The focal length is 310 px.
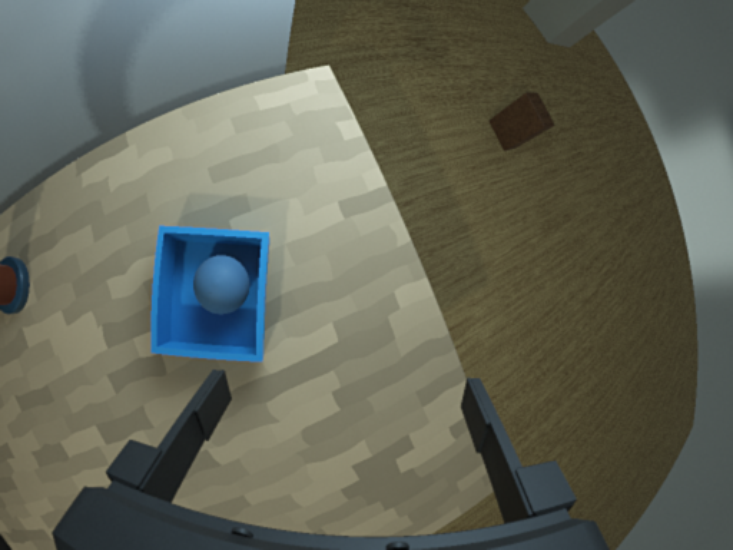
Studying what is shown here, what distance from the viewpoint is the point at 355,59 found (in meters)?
1.29

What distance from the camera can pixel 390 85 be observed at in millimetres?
1328

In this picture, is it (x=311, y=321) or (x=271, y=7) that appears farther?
(x=271, y=7)

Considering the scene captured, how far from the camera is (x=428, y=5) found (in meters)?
1.48

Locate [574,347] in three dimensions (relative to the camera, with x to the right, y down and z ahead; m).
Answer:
(1.254, 0.435, 1.560)

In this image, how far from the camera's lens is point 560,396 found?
1.51 m

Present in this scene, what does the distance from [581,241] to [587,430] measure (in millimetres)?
1294

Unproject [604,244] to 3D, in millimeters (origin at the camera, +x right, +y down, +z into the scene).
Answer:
(1662, -215, 1734)

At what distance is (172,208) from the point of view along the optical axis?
1.190 ft

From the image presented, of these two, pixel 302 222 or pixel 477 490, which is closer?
pixel 302 222

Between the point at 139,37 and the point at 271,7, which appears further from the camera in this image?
the point at 271,7

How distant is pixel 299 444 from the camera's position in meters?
0.39

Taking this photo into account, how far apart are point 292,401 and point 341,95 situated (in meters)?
0.47

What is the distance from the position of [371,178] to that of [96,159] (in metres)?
0.43

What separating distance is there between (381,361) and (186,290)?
0.28 metres

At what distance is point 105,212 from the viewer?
330mm

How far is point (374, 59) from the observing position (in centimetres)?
131.9
